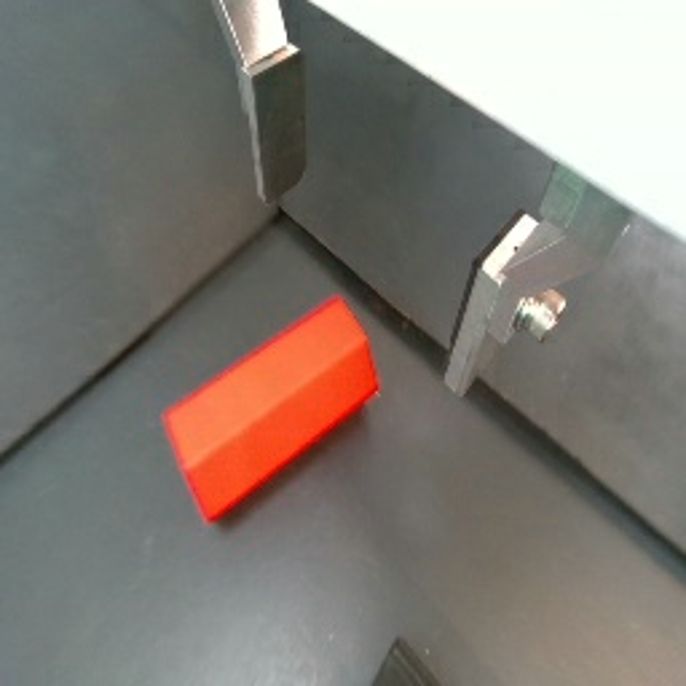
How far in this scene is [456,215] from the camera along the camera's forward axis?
25.1cm

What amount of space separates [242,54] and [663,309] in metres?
0.21

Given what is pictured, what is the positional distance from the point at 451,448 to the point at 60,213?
0.25 meters

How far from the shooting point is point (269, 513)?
221 millimetres

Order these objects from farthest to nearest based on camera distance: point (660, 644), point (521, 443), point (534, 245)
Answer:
point (521, 443)
point (660, 644)
point (534, 245)

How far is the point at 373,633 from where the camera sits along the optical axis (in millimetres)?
194

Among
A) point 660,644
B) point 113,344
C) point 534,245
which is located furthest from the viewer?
point 113,344

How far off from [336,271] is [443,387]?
98 mm

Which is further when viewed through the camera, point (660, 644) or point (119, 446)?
point (119, 446)

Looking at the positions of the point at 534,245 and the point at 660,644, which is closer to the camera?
the point at 534,245

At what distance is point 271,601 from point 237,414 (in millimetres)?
70

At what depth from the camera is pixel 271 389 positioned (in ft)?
0.67

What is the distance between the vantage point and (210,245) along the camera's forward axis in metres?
0.29

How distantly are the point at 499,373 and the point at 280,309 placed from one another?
0.14m

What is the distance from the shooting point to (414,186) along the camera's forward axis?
26.5 cm

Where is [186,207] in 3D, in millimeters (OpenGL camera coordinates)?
(-99, 70, -280)

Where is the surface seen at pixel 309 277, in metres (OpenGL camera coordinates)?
(-0.018, 0.036, -0.298)

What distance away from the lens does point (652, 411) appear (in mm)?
203

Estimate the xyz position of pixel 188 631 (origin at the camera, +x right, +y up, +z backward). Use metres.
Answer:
(-0.069, -0.101, -0.196)

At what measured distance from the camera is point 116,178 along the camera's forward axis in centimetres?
25.7

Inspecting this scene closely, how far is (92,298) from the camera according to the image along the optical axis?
9.94 inches

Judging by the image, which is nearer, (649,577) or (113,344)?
(649,577)

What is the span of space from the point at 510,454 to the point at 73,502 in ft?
0.79
